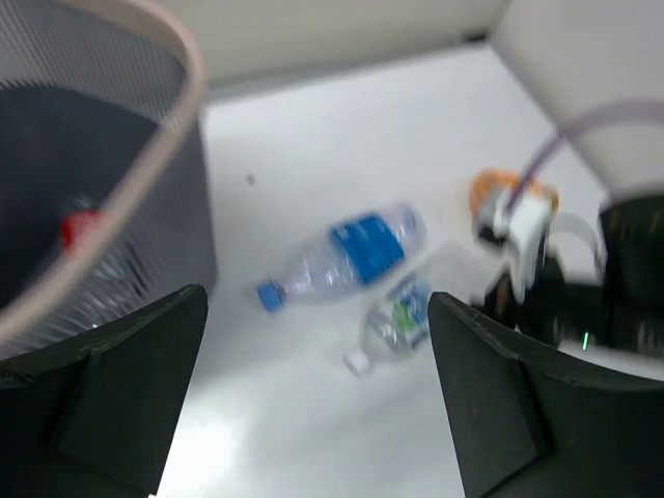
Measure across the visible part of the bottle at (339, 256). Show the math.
True span ~ 7.9 cm
Edges: (327, 232), (356, 289)
Span in pixels = sqrt((356 - 327)**2 + (289 - 232)**2) = 64 px
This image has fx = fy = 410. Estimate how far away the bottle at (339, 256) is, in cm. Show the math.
Distance = focal length * true span / span in pixels = 410 * 7.9 / 64 = 50.6 cm
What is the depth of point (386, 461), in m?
0.43
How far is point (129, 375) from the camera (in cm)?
9.5
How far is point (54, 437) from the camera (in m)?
0.07
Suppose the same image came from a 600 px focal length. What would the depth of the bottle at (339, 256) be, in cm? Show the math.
Distance = focal length * true span / span in pixels = 600 * 7.9 / 64 = 74.1 cm
